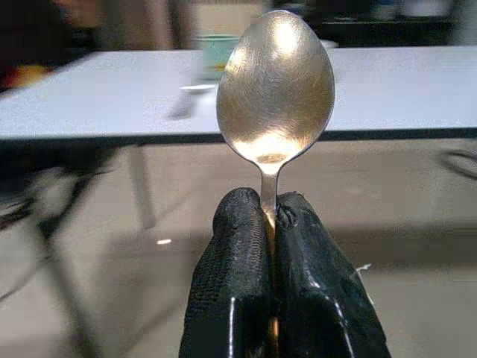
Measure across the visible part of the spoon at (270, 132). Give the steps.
True size: about 3.9 cm
Endpoints: (217, 111), (309, 148)
Size in the image = sqrt((309 - 217)^2 + (148 - 111)^2) = 99 px
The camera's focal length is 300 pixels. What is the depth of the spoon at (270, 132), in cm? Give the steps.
Depth = focal length * true size / size in the image = 300 * 3.9 / 99 = 11.8 cm
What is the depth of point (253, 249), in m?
0.067
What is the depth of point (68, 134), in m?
0.369
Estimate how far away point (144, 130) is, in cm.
37.5
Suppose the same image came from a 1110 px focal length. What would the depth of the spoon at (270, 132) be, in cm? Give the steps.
Depth = focal length * true size / size in the image = 1110 * 3.9 / 99 = 43.7 cm
